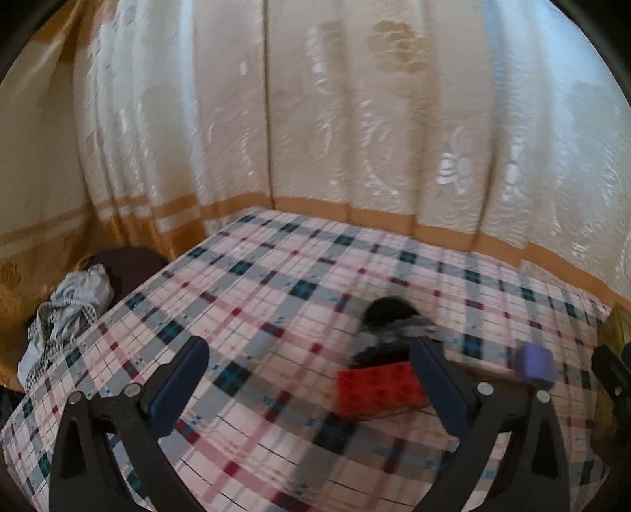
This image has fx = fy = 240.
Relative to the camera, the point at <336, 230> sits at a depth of 33.4cm.
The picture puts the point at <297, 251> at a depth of 29.3cm.
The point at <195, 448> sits 11.1cm from the camera.
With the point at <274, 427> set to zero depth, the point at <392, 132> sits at 11.7cm.
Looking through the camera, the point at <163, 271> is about 26.9cm away.
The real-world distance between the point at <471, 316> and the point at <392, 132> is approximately 22.4cm.
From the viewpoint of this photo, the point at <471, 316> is 19.1cm away.
